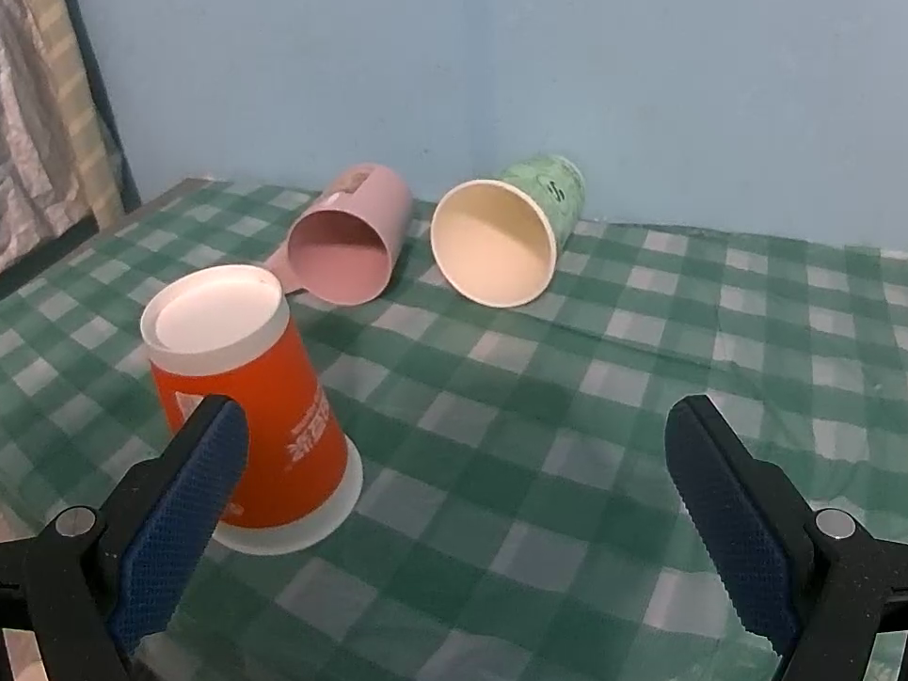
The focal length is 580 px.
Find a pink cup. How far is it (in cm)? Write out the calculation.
Location: (342, 244)
Endpoints: (313, 294), (396, 172)
Apparent size = √((396 − 313)² + (294 − 172)²) = 148 px
True size ≈ 10.9 cm
Distance from the camera = focal length × true size ÷ apparent size = 580 × 10.9 ÷ 148 = 42.7 cm
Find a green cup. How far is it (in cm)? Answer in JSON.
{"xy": [500, 230], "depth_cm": 42.8}
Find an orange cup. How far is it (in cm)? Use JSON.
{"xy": [217, 333], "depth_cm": 19.8}
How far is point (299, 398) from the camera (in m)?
0.22
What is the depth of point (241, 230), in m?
0.51
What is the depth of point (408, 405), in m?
0.31
